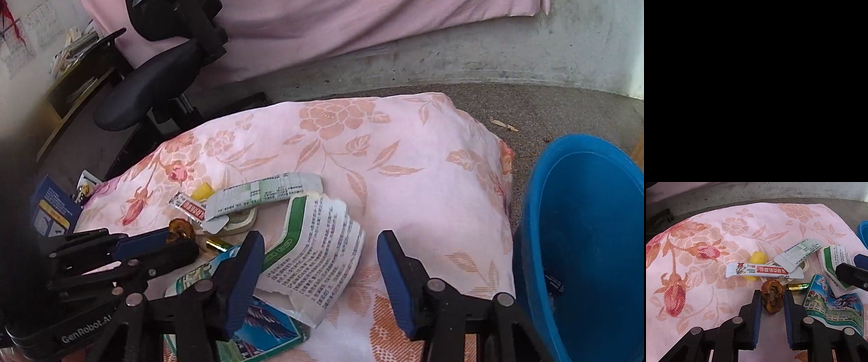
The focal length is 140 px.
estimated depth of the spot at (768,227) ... 17.2 cm.
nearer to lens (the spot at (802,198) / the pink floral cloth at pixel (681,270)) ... The pink floral cloth at pixel (681,270).
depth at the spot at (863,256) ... 14.1 cm.
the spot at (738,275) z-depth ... 12.5 cm.
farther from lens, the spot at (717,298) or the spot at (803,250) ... The spot at (803,250).
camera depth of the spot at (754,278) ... 13.5 cm.
